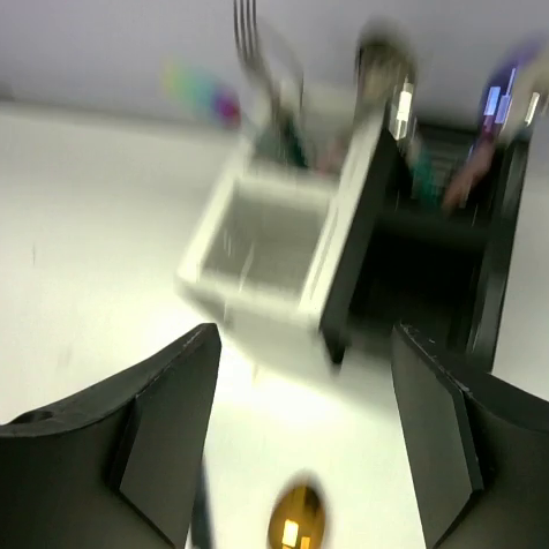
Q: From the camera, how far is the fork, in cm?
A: 34.0
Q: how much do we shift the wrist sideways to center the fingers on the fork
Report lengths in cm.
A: left: 4.6
